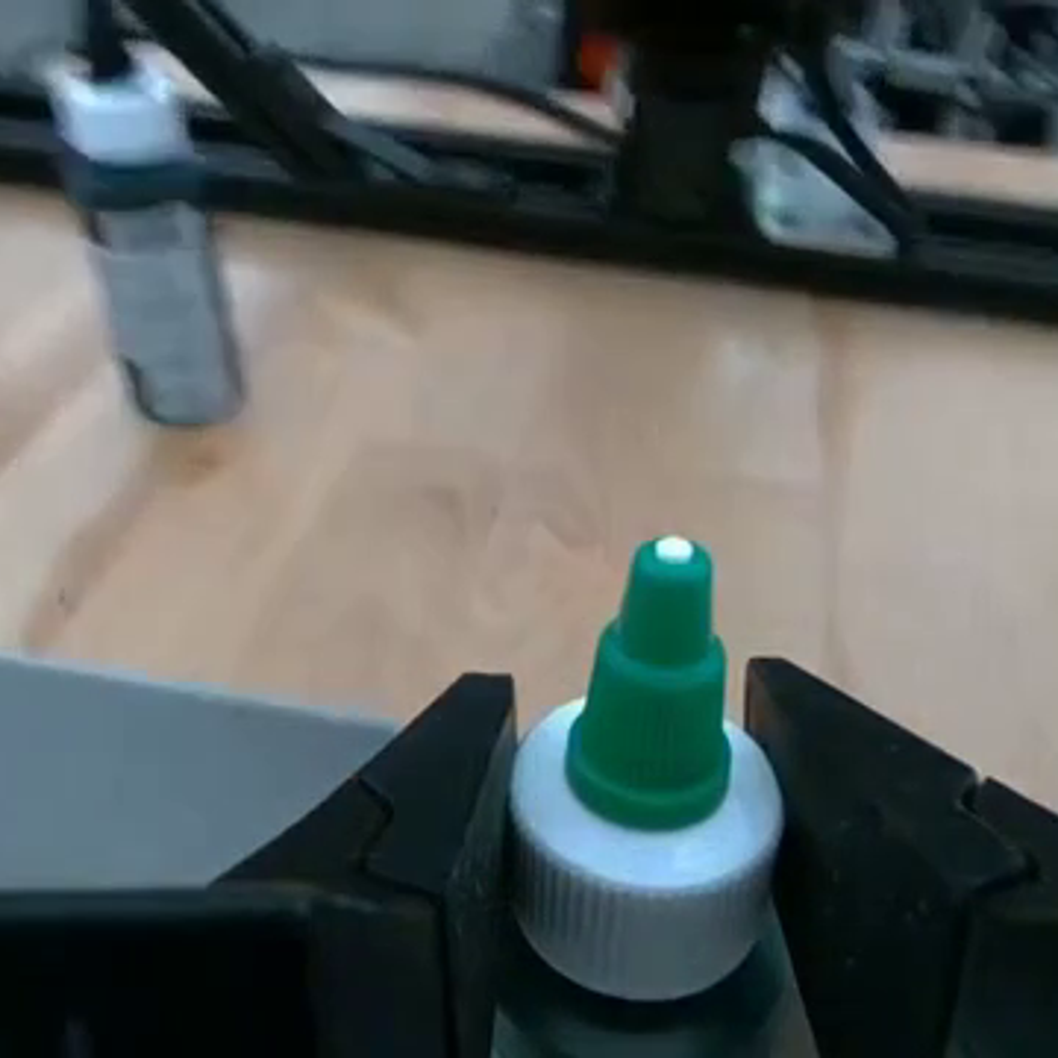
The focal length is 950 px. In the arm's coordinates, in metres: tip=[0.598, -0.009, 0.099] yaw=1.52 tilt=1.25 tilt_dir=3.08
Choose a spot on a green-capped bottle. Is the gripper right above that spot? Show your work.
Green-capped bottle: pixel (650, 771)
Spot straight below the gripper: (575, 1045)
Gap right in the image: about -0.002 m
Gap up in the image: about -0.023 m (as if seen from straight overhead; perspective puts the point's pixel above the landing spot)
Image right, in the arm's axes = (cos(yaw), sin(yaw)) = (cos(1.52), sin(1.52)) = (0.051, 0.999)
Image up, in the arm's axes = (-sin(yaw), cos(yaw)) = (-0.999, 0.051)
Move = gap right * image right + gap up * image up = -0.002 * (0.051, 0.999) + (-0.023) * (-0.999, 0.051) = (0.023, -0.003) m
Target = tip + move = (0.598, -0.009) + (0.023, -0.003) = (0.621, -0.012) m
Length of the move = sqrt(0.023^2 + (-0.003)^2) = 0.023 m
Lined up (within 0.02 m)? 0.023 >= 0.02, so no
